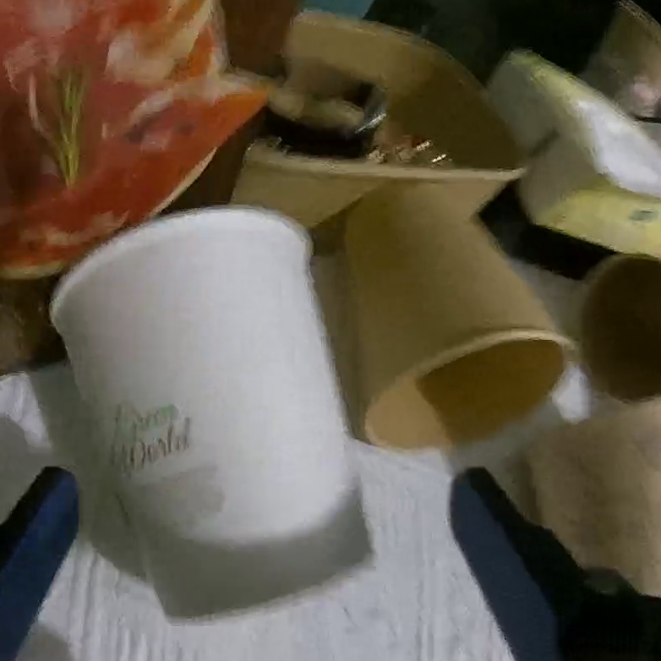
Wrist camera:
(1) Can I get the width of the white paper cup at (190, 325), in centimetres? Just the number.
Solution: 6.0
